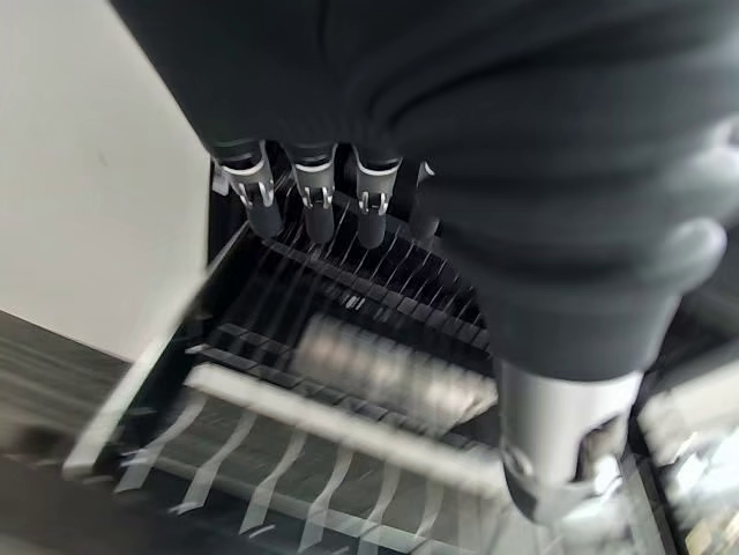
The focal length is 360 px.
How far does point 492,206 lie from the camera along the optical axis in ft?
0.18

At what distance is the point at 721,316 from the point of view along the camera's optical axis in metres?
0.32

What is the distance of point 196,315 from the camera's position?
297mm

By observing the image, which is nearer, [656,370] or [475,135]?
[475,135]

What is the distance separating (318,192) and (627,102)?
128 millimetres

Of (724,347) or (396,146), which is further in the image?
(724,347)

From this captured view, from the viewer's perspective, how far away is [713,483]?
353mm

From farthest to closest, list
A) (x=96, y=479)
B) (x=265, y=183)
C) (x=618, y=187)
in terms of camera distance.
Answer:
(x=96, y=479) → (x=265, y=183) → (x=618, y=187)

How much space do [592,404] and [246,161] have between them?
0.12m

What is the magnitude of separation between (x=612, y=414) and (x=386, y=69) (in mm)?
75

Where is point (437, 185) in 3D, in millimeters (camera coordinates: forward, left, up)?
(65, -12, 21)

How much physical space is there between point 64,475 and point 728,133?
13.79 inches

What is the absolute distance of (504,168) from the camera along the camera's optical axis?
52mm

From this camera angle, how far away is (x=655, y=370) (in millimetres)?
395

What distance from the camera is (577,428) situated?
0.07 m

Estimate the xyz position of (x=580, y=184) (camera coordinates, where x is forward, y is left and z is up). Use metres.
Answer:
(0.048, -0.028, 0.016)

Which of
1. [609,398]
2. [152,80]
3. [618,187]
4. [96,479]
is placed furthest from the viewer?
[152,80]

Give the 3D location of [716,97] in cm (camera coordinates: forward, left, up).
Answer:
(3.8, -3.8, 2.2)

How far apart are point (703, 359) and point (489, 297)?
0.45m

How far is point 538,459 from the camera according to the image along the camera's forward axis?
3.04 inches

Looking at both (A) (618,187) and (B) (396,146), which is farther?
(B) (396,146)

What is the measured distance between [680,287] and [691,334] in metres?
0.39

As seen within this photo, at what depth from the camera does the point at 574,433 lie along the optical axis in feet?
0.24
